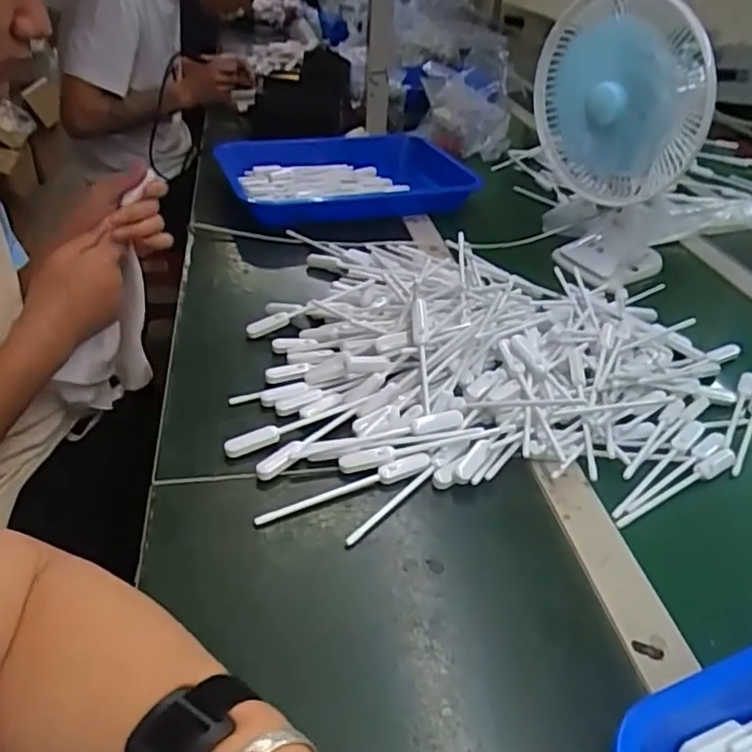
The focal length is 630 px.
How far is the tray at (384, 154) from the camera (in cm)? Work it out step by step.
Edge pixels: (230, 186), (476, 174)
Actual span: about 37.9 cm
Span in the image = sqrt((476 - 230)^2 + (186 - 174)^2) = 246 px
Depth = focal length * actual span / span in the image = 630 * 37.9 / 246 = 97.1 cm
